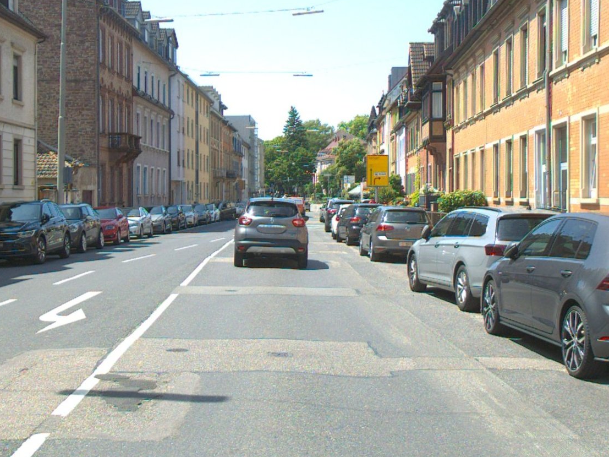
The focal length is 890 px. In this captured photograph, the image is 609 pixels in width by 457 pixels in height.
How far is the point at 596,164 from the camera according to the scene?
21.4 m

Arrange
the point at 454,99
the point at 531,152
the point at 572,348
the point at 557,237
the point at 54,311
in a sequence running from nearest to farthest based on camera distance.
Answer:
1. the point at 572,348
2. the point at 557,237
3. the point at 54,311
4. the point at 531,152
5. the point at 454,99

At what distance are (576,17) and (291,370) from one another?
1713 centimetres

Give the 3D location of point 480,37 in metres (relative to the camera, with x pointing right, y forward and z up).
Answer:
(7.06, 35.72, 7.29)

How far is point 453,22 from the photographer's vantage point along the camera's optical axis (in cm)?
4553

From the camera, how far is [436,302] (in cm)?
1355

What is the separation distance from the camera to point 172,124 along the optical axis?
232 feet

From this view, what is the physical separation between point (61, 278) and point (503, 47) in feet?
64.2

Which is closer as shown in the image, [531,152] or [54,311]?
[54,311]

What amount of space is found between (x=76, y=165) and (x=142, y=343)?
36218 millimetres

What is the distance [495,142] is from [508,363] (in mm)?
25757

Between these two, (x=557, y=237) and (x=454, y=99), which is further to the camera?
(x=454, y=99)

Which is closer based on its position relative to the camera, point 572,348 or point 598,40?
point 572,348

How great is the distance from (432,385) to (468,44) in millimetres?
32408

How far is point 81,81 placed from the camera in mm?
47438

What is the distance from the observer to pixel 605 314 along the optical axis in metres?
7.67

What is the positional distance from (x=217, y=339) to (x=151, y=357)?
1.20 meters

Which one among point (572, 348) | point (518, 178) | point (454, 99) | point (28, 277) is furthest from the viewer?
point (454, 99)

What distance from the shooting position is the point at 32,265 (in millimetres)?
22138

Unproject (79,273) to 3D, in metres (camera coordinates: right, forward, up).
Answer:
(-4.76, 18.69, -0.92)

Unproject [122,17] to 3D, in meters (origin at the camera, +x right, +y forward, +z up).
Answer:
(-10.56, 51.08, 11.67)

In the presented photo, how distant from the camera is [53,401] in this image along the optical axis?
6.54 metres

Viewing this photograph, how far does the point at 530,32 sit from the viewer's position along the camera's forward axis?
89.0 ft
